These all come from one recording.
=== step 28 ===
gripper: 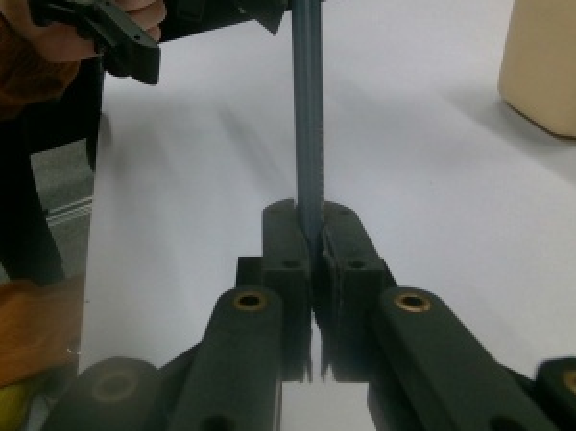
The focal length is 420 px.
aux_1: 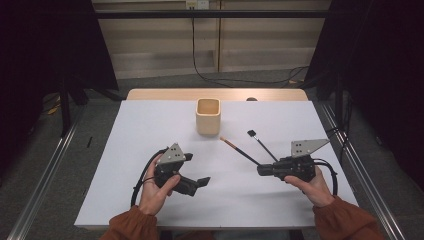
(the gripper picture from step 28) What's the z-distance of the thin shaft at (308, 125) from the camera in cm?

8.7 centimetres

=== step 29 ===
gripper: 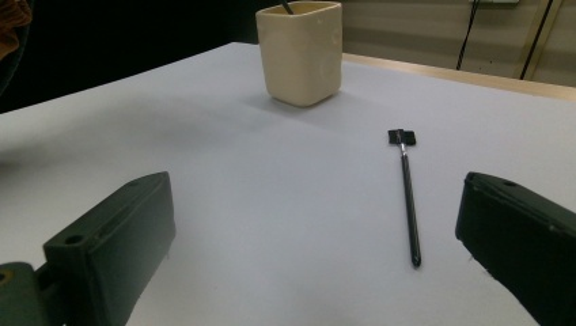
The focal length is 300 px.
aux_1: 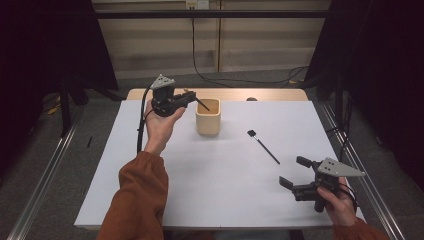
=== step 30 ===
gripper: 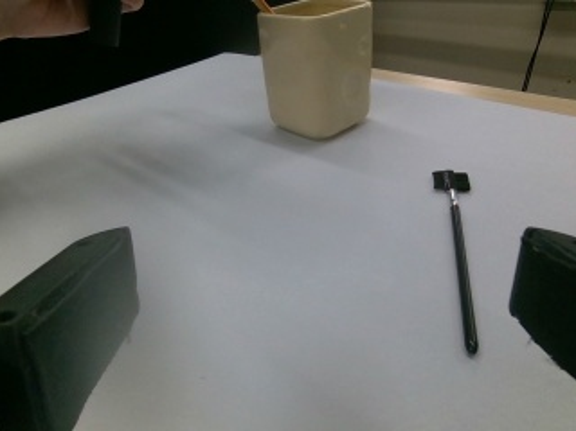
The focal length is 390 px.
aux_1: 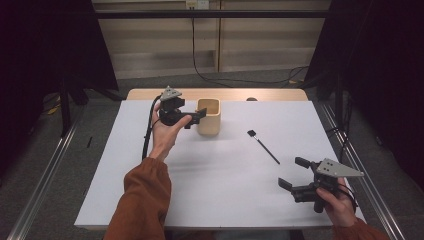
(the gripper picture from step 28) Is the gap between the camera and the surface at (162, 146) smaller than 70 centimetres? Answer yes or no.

Yes

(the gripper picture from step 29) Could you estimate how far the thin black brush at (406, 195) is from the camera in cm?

22.7 centimetres

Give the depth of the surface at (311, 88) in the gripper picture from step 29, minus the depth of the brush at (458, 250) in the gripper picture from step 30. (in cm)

12.7 centimetres

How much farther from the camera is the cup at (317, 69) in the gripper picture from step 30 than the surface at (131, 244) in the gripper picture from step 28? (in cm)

5.7 centimetres

